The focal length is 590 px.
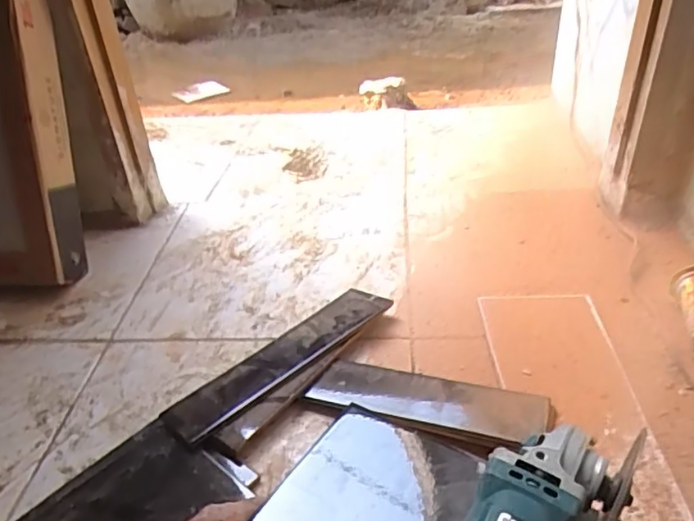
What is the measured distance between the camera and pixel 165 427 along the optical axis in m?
0.620

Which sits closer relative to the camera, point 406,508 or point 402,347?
point 406,508

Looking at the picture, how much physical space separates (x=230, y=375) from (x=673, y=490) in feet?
1.525

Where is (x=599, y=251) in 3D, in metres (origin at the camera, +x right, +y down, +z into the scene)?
(0.372, -0.011, 0.886)

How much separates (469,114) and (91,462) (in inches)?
55.34

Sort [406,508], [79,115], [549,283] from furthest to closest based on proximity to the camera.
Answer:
[79,115]
[549,283]
[406,508]

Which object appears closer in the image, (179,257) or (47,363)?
(47,363)

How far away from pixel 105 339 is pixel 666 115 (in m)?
0.865

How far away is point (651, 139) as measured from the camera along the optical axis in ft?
3.037

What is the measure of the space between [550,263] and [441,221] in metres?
0.206

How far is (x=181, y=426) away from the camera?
609mm

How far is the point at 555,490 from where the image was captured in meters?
0.375

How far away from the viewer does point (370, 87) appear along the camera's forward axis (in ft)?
6.171

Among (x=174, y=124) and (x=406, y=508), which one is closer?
(x=406, y=508)

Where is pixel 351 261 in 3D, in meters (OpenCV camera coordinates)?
(0.007, 0.004, 0.926)

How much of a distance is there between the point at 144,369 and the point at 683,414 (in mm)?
624

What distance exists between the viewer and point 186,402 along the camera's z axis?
0.646 metres

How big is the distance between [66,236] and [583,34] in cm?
111.1

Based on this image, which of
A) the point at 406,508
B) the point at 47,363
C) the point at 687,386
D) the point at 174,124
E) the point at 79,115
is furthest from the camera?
the point at 174,124

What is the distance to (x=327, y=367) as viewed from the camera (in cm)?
68.6

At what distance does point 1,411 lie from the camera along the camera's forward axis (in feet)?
2.204

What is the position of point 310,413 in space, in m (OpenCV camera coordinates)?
(-0.041, 0.172, 0.644)

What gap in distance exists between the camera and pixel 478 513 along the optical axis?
371mm
